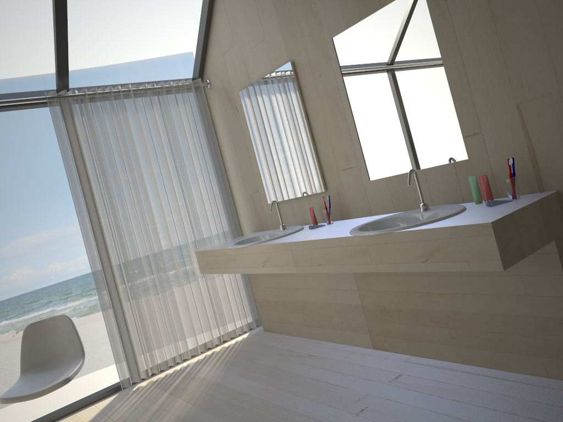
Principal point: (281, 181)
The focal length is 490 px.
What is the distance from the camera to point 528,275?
6.74 ft

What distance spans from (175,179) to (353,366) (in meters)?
1.90

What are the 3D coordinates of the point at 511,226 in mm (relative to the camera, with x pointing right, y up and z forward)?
(839, -164, 1775)

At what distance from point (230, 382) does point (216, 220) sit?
4.32 ft

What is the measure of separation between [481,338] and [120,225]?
7.85 ft

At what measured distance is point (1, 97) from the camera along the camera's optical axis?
3.24m

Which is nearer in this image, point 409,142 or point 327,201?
point 409,142

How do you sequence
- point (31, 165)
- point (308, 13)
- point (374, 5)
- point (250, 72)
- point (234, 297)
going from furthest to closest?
point (31, 165), point (234, 297), point (250, 72), point (308, 13), point (374, 5)

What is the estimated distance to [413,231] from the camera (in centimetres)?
198

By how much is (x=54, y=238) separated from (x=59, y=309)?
1811 millimetres

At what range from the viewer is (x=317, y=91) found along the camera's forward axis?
9.94ft

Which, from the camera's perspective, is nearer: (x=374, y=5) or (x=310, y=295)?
(x=374, y=5)

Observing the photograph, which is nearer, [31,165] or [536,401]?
[536,401]

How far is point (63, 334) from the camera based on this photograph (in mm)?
2905

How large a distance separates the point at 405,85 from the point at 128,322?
242 cm

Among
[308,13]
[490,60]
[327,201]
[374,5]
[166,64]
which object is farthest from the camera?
[166,64]

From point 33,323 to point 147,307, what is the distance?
77 centimetres

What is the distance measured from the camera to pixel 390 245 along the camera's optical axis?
6.87ft

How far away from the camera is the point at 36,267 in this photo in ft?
40.1

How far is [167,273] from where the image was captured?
3.56 m

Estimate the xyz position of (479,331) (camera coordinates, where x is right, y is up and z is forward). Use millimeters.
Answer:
(935, -705, 2297)

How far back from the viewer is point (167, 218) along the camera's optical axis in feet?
12.0

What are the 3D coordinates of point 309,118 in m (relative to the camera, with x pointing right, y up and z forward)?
(0.18, 0.41, 3.14)
